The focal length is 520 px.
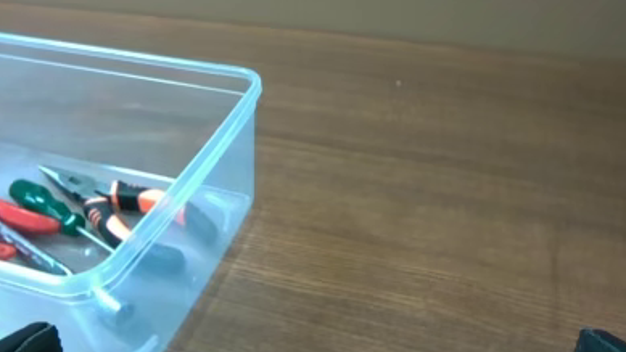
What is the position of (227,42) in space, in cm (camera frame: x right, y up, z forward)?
(-9.7, 15.3, 59.4)

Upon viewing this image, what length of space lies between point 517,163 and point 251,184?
0.696 ft

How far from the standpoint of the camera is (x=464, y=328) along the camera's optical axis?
0.963 ft

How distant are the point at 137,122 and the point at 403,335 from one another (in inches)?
9.16

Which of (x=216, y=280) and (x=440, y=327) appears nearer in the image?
(x=440, y=327)

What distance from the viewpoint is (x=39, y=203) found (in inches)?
13.89

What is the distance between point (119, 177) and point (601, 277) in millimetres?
341

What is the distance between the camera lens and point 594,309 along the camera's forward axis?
11.92 inches

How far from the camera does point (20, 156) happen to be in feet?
1.38

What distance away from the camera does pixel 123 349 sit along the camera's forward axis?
24.7 cm

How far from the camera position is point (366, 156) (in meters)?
0.42

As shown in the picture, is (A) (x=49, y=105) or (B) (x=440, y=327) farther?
(A) (x=49, y=105)

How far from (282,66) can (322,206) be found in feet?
0.73

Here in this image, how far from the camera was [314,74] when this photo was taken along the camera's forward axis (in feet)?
1.75

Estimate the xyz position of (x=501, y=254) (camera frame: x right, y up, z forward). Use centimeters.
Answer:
(12.2, -5.1, 33.8)

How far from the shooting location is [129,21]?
646mm

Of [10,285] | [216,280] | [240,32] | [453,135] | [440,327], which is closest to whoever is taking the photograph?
[10,285]

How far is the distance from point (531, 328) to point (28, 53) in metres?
0.38

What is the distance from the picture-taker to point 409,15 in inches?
23.04

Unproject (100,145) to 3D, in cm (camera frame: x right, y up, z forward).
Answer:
(-16.4, 2.4, 40.3)

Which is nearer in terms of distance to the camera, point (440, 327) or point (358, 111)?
point (440, 327)

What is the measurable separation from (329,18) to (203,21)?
0.16 meters

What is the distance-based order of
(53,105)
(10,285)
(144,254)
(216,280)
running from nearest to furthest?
(10,285), (144,254), (216,280), (53,105)
